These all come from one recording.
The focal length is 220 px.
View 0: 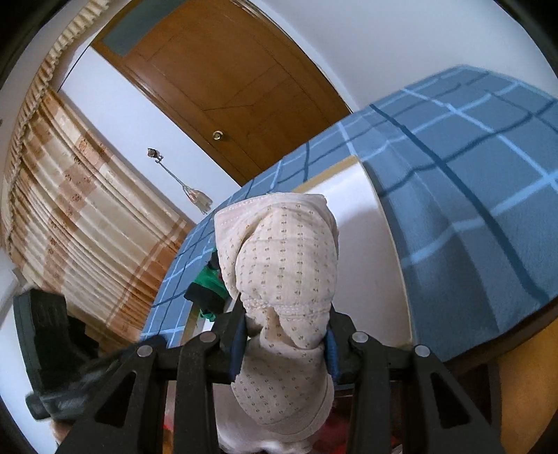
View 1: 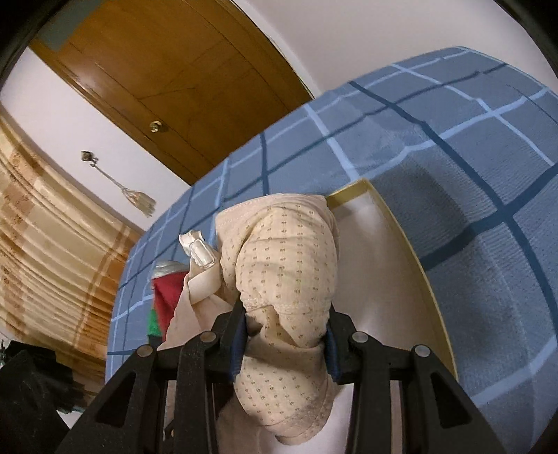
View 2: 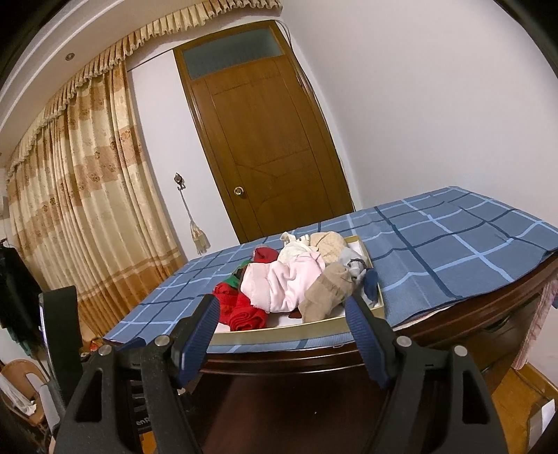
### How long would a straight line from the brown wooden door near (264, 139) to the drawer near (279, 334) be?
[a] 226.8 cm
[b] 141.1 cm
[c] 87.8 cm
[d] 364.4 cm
b

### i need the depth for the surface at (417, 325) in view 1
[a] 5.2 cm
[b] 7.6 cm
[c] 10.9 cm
c

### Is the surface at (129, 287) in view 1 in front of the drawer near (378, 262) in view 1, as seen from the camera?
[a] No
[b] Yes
a

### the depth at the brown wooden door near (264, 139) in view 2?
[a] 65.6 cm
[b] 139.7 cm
b

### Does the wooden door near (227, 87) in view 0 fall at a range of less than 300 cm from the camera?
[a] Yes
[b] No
a

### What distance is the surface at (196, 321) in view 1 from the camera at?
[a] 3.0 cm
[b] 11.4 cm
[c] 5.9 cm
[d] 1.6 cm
b

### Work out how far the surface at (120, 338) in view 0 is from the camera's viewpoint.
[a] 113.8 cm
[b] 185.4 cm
b

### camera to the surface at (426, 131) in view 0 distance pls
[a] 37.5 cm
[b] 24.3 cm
b

